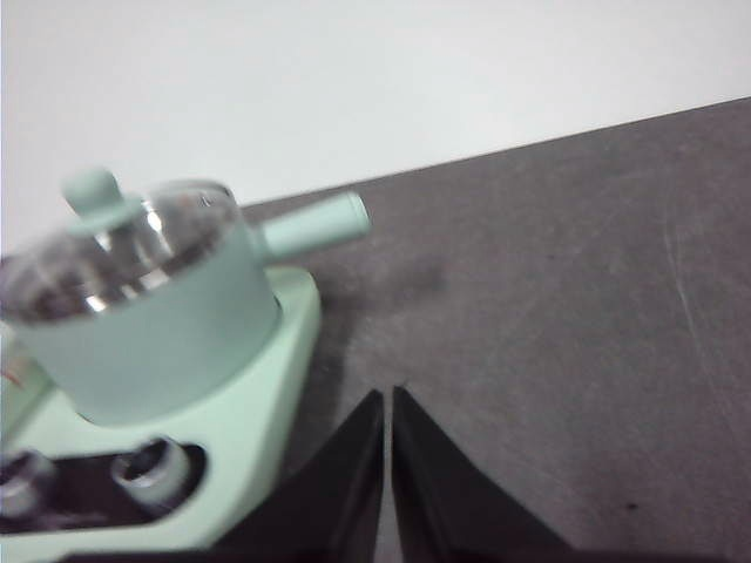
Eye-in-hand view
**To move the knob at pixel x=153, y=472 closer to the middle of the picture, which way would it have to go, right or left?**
Right.

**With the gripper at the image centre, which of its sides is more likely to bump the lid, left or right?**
Left.

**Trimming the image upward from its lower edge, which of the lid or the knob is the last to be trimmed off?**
The lid.

